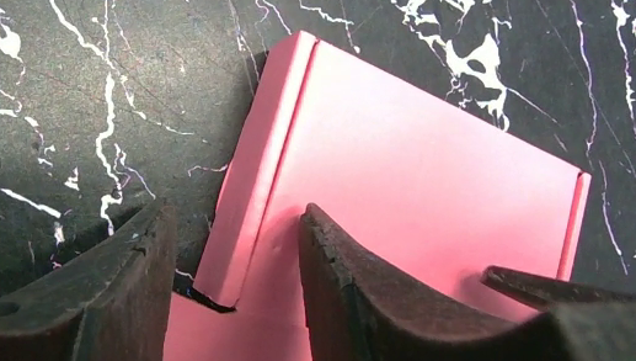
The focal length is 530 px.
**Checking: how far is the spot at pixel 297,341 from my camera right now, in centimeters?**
15.6

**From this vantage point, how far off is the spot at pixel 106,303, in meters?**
0.076

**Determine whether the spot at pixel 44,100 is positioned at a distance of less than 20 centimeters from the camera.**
yes

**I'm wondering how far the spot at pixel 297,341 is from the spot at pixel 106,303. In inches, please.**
3.5

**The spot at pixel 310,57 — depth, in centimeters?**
15.3

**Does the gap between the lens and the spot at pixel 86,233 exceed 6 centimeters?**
yes

